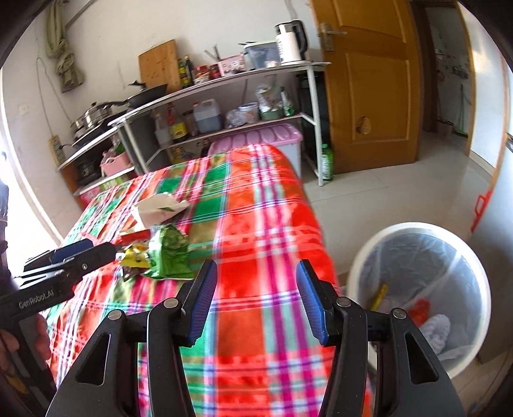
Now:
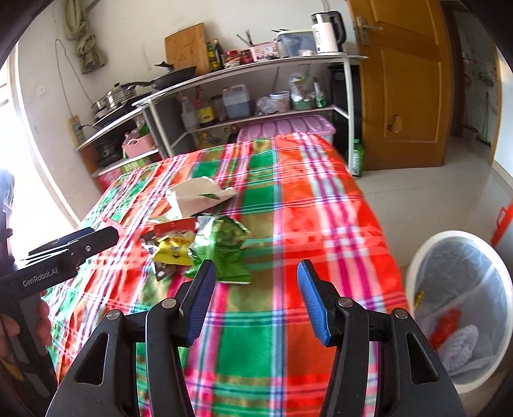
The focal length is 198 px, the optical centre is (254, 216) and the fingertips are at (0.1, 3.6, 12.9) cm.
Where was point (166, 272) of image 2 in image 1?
[131, 274]
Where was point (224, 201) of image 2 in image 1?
[179, 213]
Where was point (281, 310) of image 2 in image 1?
[215, 300]
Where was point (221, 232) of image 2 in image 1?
[167, 238]
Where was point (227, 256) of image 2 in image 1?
[174, 258]
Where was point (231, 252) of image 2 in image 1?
[178, 255]
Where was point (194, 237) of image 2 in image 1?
[148, 243]
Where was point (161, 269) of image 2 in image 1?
[127, 272]
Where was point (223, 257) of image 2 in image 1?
[171, 258]
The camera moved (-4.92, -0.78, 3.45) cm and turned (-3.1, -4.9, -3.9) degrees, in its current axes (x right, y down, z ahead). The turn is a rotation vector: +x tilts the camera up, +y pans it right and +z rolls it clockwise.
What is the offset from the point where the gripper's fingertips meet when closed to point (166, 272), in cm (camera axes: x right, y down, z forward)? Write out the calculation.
Same point in image 1: (131, 274)
Lens distortion: too large to triangulate
Depth ≈ 19.0 cm
Right of the camera ≈ -9.4 cm
Down from the camera ≈ 6.0 cm
From the fingertips = (right, down, depth) - fingertips = (-9.4, 6.0, 19.0) - (0.1, 3.6, 12.9) = (-9.5, 2.4, 6.1) cm
Is that point where the fingertips would close? no
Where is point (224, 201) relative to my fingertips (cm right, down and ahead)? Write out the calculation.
Same point in image 1: (179, 213)
Lens distortion: too large to triangulate
Depth ≈ 27.6 cm
Right of the camera = (x - centre x) · depth / focal length = (224 - 254) · 27.6 / 198 = -4.2 cm
Down from the camera = (y - centre y) · depth / focal length = (201 - 216) · 27.6 / 198 = -2.1 cm
From the fingertips = (right, down, depth) - fingertips = (-4.2, -2.1, 27.6) - (0.1, 3.6, 12.9) = (-4.3, -5.7, 14.7) cm
Is that point where the fingertips would close? no
